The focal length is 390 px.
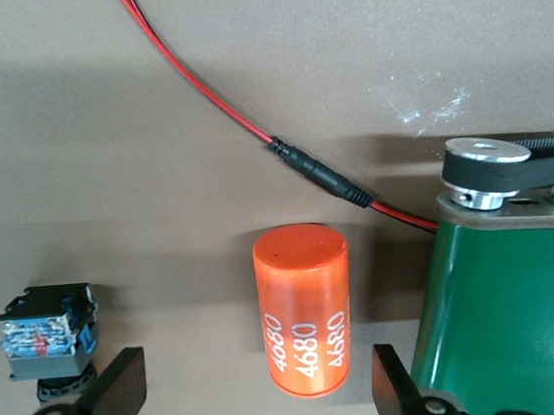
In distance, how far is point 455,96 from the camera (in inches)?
7.33

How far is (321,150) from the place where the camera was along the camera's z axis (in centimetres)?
19.3

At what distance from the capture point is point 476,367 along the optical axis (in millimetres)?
166

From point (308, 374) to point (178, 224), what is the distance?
0.335 ft

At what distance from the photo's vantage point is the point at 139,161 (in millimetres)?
189

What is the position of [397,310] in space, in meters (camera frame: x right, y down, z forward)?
(0.075, 0.064, 0.236)

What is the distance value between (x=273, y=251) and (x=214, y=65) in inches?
3.54

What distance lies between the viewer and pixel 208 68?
174 millimetres

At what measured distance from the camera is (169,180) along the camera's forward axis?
194 millimetres

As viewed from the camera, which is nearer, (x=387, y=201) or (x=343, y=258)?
(x=343, y=258)

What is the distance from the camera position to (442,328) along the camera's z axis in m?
0.16

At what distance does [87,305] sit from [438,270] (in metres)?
0.18

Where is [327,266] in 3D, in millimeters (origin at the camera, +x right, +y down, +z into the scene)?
(23, 27, 173)

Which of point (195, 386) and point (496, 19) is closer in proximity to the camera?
point (496, 19)

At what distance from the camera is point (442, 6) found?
169 mm

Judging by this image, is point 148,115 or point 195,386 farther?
point 195,386

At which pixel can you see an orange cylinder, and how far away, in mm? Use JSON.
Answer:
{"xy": [302, 321], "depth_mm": 180}

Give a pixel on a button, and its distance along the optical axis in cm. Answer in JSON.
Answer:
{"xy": [46, 335], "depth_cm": 19.2}

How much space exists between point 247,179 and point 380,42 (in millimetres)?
90
